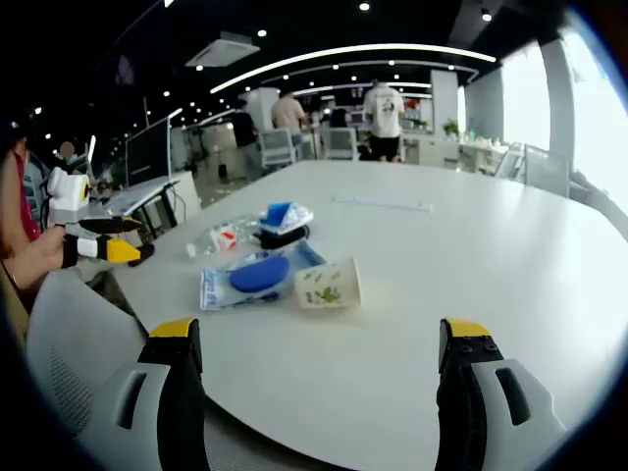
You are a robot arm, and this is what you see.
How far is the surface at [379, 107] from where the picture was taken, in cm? 222.0 centimeters.
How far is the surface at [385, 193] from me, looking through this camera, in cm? It's 64.0 centimeters away.
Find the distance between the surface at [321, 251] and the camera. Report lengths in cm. Close to 39.8 centimeters.
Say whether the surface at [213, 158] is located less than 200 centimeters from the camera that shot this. no
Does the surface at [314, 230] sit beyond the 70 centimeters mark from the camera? no
